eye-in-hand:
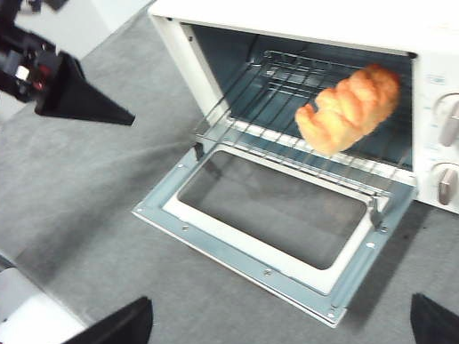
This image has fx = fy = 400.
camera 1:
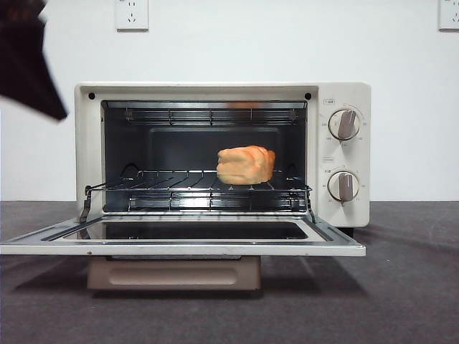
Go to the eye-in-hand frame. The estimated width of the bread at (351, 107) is 5.7 centimeters.
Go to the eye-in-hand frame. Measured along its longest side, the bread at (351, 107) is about 10.4 centimeters.
